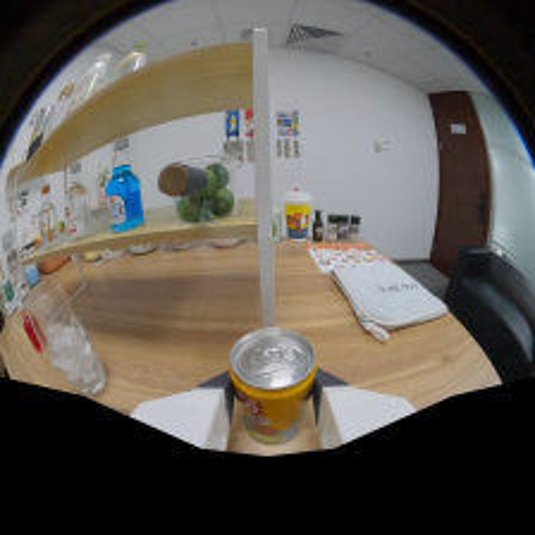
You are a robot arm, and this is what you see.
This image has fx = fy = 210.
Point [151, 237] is 15.6 cm above the table.
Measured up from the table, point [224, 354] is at 0.0 cm.
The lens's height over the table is 19.5 cm.
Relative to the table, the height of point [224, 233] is 15.4 cm.
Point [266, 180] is 19.2 cm above the table.
